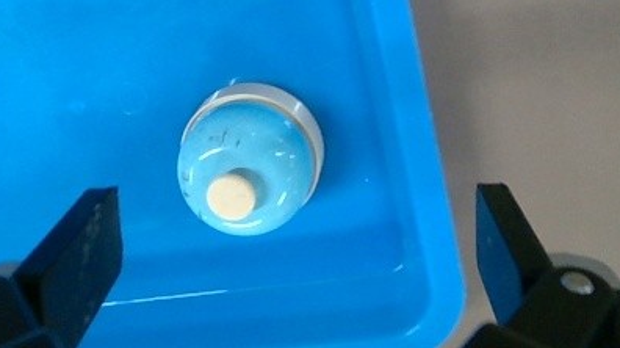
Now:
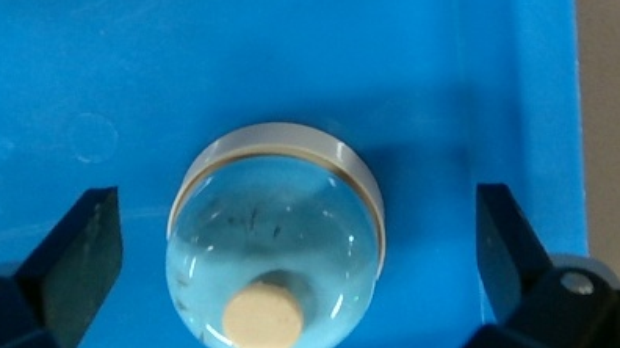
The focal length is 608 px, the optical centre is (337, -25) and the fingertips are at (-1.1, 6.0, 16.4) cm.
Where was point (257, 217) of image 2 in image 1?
[226, 135]
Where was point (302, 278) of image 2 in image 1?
[257, 173]
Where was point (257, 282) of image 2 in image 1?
[227, 174]
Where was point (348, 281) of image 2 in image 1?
[291, 181]
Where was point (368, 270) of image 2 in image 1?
[305, 175]
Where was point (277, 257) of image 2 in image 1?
[240, 160]
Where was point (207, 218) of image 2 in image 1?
[197, 138]
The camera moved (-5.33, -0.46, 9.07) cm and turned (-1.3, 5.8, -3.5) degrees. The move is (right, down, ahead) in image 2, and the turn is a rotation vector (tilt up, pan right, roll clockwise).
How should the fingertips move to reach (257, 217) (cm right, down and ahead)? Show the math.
In image 1: (226, 135)
Lens distortion: small
Without the rotation = (226, 135) rotated by (1.3, -5.8, 3.5) degrees = (152, 115)
Parallax in x = 152 - 257 = -105 px
Pixels from centre = 152 - 337 = -185 px
Depth = (focal length × move right - pixels from centre × move ahead) / parallax = (608 × (-5.33) - (-185) × 9.07) / (-105) = (-3240.64 - (-1677.95)) / (-105) = -1562.69 / (-105) = 14.9 cm
Right of the camera = (x - centre x) × depth / focal length = (257 - 337) × 14.9 / 608 = -2.0 cm
Down from the camera = (y - centre y) × depth / focal length = (217 - (-25)) × 14.9 / 608 = 5.9 cm
Offset = (right, down, depth) - fingertips = (-2.0, 5.9, 14.9) - (-1.1, 6.0, 16.4) = (-0.9, -0.1, -1.5) cm
If I closed now, would that point be between the fingertips? yes
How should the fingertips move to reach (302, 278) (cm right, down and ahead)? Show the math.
In image 1: (257, 173)
Lens distortion: small
Without the rotation = (257, 173) rotated by (1.3, -5.8, 3.5) degrees = (182, 154)
Parallax in y = 154 - 278 = -124 px
Pixels from centre = 154 - (-25) = 179 px
Depth = (focal length × move down - pixels from centre × move ahead) / parallax = (608 × (-0.46) - 179 × 9.07) / (-124) = (-279.68 - 1623.53) / (-124) = -1903.21 / (-124) = 15.3 cm
Right of the camera = (x - centre x) × depth / focal length = (302 - 337) × 15.3 / 608 = -0.9 cm
Down from the camera = (y - centre y) × depth / focal length = (278 - (-25)) × 15.3 / 608 = 7.6 cm
Offset = (right, down, depth) - fingertips = (-0.9, 7.6, 15.3) - (-1.1, 6.0, 16.4) = (0.2, 1.6, -1.1) cm
If I closed now, would that point be between the fingertips? maybe
